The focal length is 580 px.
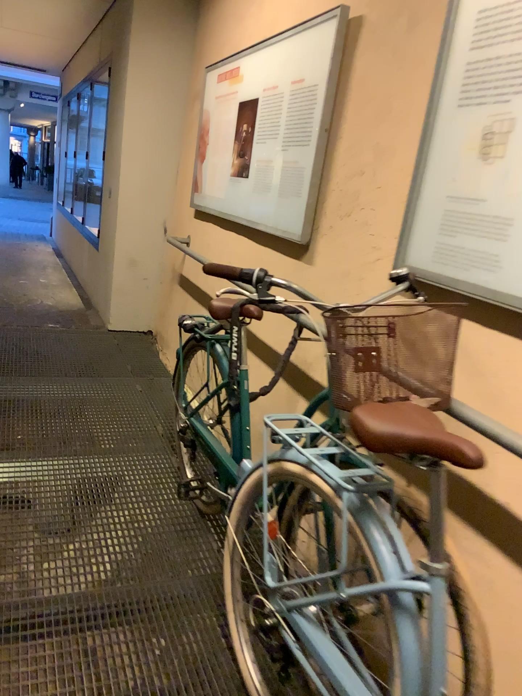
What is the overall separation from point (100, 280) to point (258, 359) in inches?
103

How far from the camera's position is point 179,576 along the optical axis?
1947 millimetres

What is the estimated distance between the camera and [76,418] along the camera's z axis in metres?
3.02

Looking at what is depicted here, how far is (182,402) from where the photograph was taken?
2.29 m

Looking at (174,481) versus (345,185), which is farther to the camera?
(174,481)

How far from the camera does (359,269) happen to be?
2.04 meters

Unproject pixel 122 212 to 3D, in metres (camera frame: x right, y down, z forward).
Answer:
(-1.09, -1.02, 4.56)

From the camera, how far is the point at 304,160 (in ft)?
7.91

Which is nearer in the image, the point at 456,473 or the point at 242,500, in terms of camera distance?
the point at 456,473

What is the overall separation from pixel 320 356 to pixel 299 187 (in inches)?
28.9

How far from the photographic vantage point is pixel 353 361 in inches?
48.0

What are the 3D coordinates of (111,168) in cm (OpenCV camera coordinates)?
(-121, -140, 468)

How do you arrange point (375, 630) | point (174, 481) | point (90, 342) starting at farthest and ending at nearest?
point (90, 342) > point (174, 481) > point (375, 630)

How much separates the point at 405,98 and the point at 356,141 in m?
0.30

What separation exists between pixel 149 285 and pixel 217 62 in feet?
5.86

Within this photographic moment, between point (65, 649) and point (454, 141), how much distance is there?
1.75 m

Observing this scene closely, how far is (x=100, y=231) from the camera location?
485 cm

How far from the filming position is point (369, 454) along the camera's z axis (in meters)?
1.50

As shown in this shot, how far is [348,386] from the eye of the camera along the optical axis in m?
1.25

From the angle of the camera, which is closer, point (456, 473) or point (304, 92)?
point (456, 473)

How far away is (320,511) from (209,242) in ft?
8.21

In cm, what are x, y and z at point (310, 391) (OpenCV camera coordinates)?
(20, 21, 231)

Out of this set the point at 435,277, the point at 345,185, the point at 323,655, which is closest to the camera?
the point at 323,655
